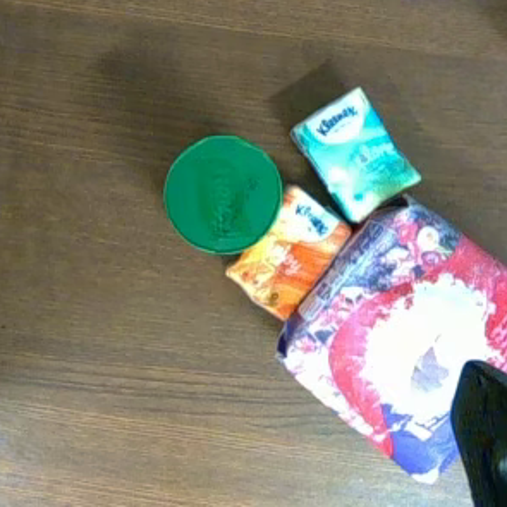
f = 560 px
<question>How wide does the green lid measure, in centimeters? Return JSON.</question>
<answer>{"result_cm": 6.4}</answer>
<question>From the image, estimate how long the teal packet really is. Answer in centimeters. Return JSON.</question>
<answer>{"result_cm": 7.1}</answer>
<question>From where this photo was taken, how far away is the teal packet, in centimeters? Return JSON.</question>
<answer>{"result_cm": 36.1}</answer>
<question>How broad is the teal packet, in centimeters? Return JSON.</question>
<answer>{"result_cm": 5.0}</answer>
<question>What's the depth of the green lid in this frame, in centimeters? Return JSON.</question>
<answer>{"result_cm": 30.9}</answer>
